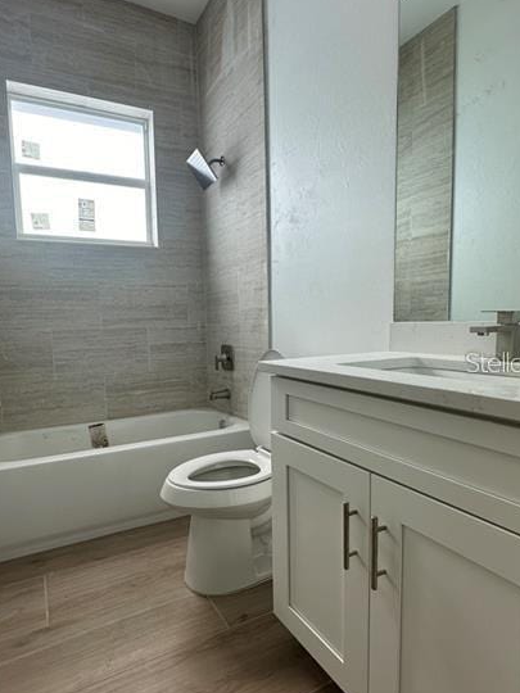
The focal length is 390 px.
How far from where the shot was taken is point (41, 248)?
217cm

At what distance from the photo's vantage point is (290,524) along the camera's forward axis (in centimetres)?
106

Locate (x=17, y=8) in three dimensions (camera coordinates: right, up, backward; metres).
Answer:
(-1.33, 1.83, -2.05)

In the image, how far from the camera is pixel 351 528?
2.82ft

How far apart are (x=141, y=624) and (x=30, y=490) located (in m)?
0.76

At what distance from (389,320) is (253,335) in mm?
925

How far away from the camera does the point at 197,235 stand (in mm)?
2679

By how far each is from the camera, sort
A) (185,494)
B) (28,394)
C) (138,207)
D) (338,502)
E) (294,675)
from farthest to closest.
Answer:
(138,207)
(28,394)
(185,494)
(294,675)
(338,502)

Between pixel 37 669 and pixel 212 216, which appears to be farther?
pixel 212 216

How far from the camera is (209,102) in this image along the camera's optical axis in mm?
2489

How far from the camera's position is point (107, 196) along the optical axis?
2480 millimetres

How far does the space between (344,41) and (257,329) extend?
1262mm

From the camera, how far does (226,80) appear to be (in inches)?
90.4

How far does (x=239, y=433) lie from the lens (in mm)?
2151

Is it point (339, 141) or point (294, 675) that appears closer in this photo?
point (294, 675)

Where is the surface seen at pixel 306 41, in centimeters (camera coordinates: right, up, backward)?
(18, 128, -172)

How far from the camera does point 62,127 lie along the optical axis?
7.65ft

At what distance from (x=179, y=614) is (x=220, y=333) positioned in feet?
5.32

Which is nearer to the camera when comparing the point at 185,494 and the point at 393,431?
the point at 393,431

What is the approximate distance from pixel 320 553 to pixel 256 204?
1711 mm

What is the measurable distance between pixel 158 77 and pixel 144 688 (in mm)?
3046

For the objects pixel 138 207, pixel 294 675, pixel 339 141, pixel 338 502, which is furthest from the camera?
pixel 138 207

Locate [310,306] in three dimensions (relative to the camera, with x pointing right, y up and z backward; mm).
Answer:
(210, 177, -1788)
